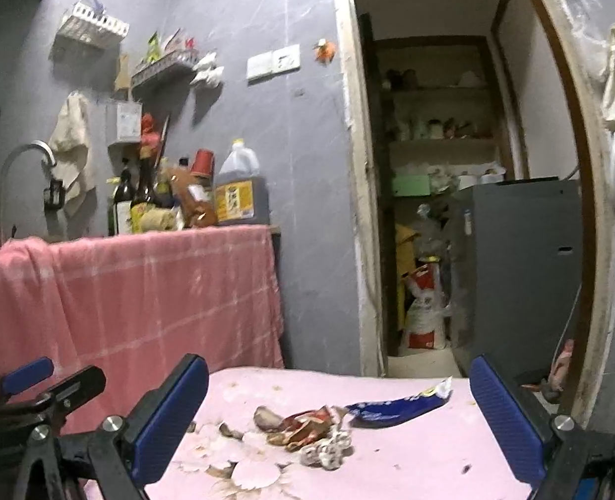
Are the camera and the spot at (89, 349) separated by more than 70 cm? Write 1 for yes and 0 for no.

0

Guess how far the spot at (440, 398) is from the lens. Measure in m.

About 0.309 m.

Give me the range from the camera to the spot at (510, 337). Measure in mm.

It's about 942 mm away.

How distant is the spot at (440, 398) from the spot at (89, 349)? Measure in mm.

About 436 mm.

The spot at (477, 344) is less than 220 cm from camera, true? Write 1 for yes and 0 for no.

1

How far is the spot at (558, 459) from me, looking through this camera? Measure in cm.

The depth is 3.9 cm.

